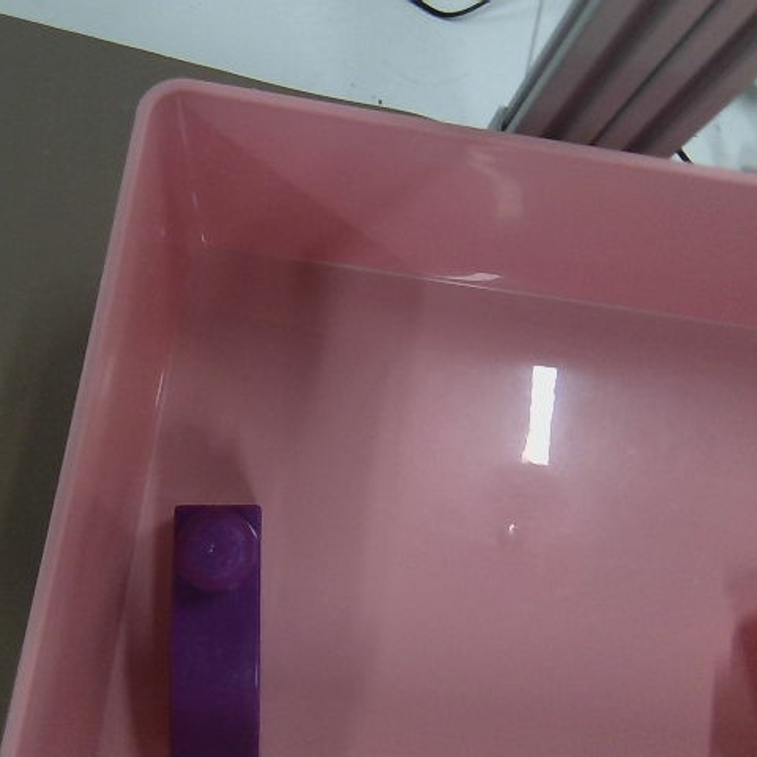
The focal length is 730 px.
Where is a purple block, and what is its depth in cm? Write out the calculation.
Position in the image: (218, 536)
Edges: (172, 630), (259, 631)
Apparent span = sqrt((259 - 172)^2 + (631 - 630)^2) = 87 px
Real span ≈ 3.0 cm
Distance from the camera = focal length * real span / apparent span = 730 * 3.0 / 87 = 25.2 cm
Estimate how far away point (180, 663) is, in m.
0.250
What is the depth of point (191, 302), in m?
0.320
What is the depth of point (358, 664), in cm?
28.9
